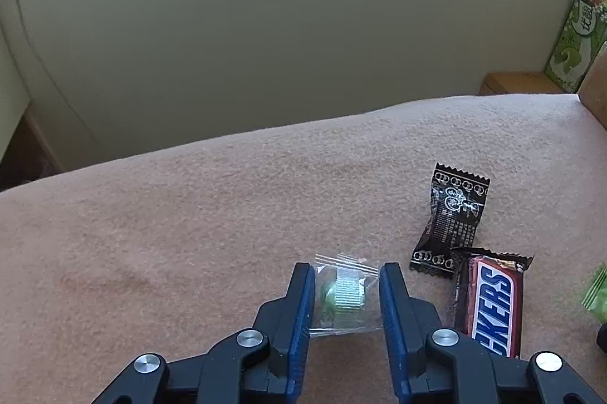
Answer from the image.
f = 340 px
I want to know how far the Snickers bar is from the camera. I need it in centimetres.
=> The camera is 11.2 cm from the Snickers bar.
